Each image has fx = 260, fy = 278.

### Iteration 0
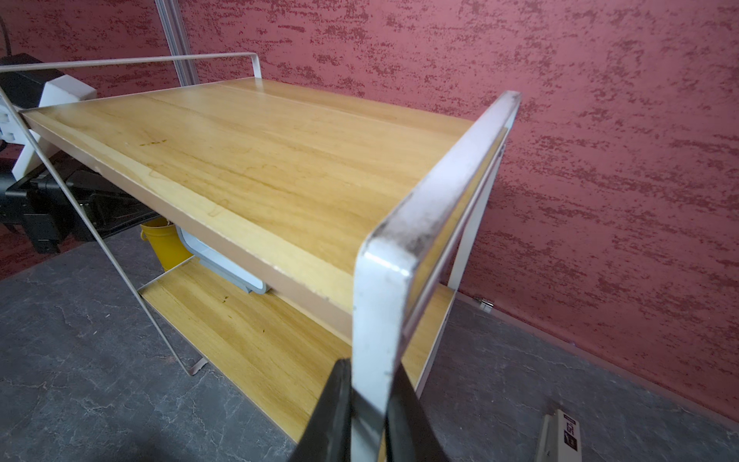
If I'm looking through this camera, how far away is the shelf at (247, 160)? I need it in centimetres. About 13.8 cm
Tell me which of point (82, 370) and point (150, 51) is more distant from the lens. Point (150, 51)

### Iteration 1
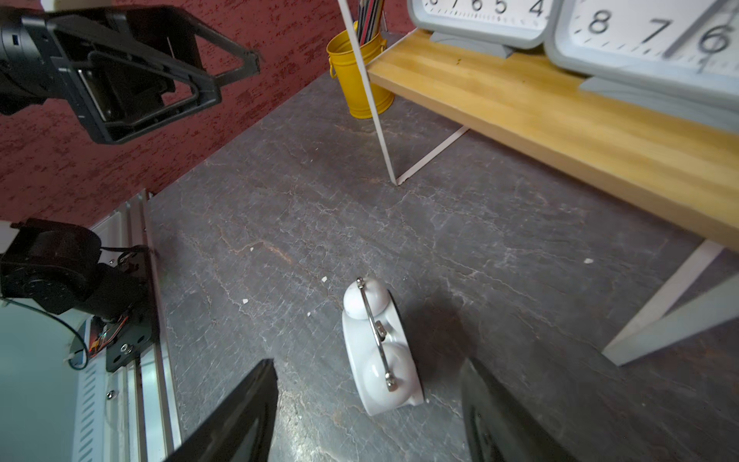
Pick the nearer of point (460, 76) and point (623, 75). Point (623, 75)
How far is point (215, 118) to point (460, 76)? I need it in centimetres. About 62.0 cm
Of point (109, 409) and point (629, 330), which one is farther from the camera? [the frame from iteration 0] Point (629, 330)
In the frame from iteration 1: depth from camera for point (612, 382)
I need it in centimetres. About 20.6 cm
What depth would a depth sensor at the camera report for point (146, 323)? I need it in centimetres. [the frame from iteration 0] About 42.6 cm
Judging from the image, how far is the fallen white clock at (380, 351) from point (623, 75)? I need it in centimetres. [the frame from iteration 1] About 20.8 cm
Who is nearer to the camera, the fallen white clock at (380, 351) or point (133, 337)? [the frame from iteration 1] The fallen white clock at (380, 351)
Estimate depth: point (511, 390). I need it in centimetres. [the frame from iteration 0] About 37.8 cm
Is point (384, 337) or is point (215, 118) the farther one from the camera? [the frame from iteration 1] Point (215, 118)
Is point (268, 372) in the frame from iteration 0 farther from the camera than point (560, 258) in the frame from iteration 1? No
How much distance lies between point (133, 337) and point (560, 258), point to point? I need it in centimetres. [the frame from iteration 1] About 54.6 cm
